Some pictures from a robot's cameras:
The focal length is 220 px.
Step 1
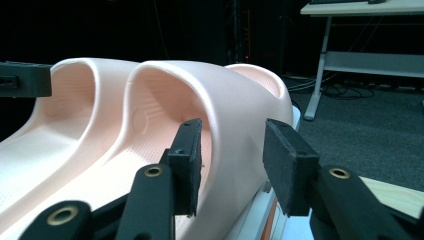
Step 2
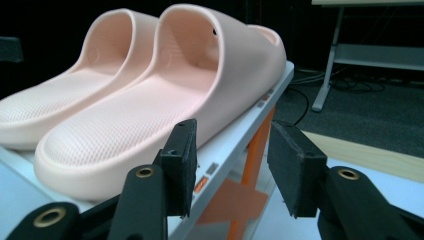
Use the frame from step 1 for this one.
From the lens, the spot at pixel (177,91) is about 18.0 cm away.
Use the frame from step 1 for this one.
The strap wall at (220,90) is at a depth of 10.3 cm.
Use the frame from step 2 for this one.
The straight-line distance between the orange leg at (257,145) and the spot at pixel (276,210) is 14.9 cm.
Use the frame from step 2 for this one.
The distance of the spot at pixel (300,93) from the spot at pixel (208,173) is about 190.4 cm.
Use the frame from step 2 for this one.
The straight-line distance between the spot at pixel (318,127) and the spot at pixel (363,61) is 65.5 cm.
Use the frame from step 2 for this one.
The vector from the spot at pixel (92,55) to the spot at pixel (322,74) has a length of 211.4 cm.
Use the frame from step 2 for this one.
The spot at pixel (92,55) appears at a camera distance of 25.1 cm.
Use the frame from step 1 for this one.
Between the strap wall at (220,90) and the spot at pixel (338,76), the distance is 218.7 cm.
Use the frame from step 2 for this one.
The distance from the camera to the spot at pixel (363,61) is 161.9 cm.
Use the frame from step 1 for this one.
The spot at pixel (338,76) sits 193.6 cm from the camera.
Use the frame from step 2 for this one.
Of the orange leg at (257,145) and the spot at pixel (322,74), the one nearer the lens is the orange leg at (257,145).
